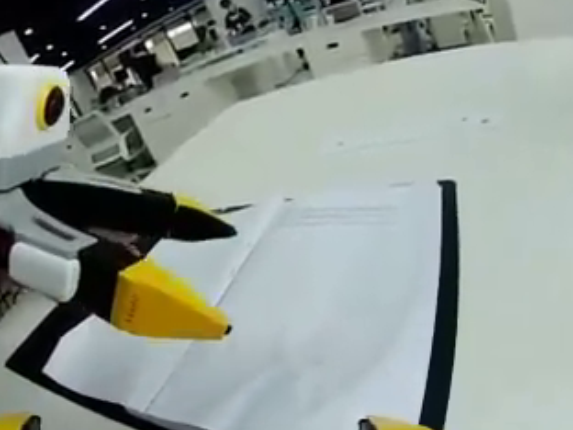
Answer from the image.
Operator: depth of point (399, 396)
A. 14.1 inches
B. 7.8 inches
Robot: B
Operator: How far is point (65, 320) from me, looking through this camera?
A. 7.9 inches
B. 16.3 inches
Robot: B
Operator: please estimate depth for point (46, 348)
A. 30.3 inches
B. 43.6 inches
C. 14.7 inches
D. 21.1 inches
Robot: C
